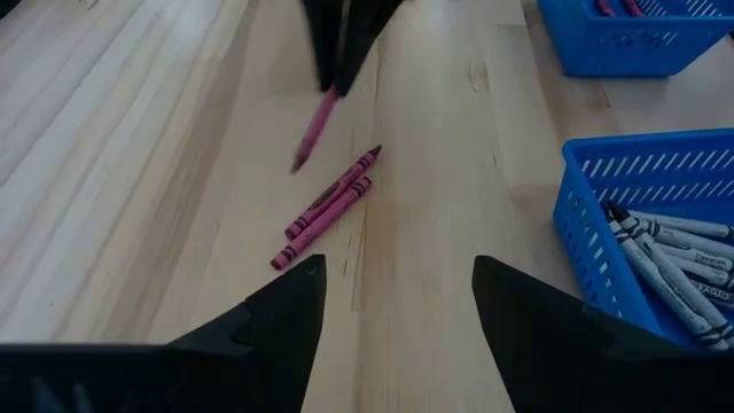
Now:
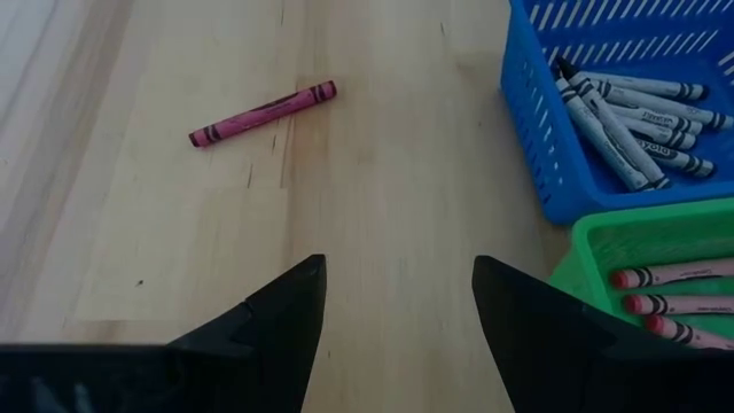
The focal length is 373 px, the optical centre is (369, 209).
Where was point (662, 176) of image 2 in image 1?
[725, 322]
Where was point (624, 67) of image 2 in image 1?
[668, 206]
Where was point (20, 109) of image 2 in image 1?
[123, 222]
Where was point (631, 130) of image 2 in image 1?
[685, 271]
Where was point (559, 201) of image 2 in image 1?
hidden
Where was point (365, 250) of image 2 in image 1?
[432, 381]
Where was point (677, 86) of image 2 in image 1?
[725, 229]
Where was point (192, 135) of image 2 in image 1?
[274, 261]
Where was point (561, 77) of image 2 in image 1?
[613, 219]
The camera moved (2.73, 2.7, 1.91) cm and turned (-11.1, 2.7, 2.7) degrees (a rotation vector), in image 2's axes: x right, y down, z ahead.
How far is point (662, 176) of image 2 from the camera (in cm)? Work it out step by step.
Same point in image 1: (725, 322)
Lens distortion: small
Corrected for the turn = (725, 322) rotated by (11.1, -2.7, -2.7) degrees = (685, 229)
Disparity in y = 229 - 176 = 53 px
Pixels from centre = 229 - 209 = 20 px
Depth = (focal length * move down - pixels from centre * move ahead) / disparity = (373 * 2.7 - 20 * 1.91) / 53 = (1007.1 - 38.2) / 53 = 968.9 / 53 = 18.3 cm
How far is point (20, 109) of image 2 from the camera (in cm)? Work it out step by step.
Same point in image 1: (123, 222)
Lens distortion: small
Corrected for the turn = (123, 222) rotated by (11.1, -2.7, -2.7) degrees = (94, 161)
Disparity in x = 94 - 20 = 74 px
Pixels from centre = 94 - 369 = -275 px
Depth = (focal length * move right - pixels from centre * move ahead) / disparity = (373 * 2.73 - (-275) * 1.91) / 74 = (1018.29 - (-525.25)) / 74 = 1543.54 / 74 = 20.9 cm
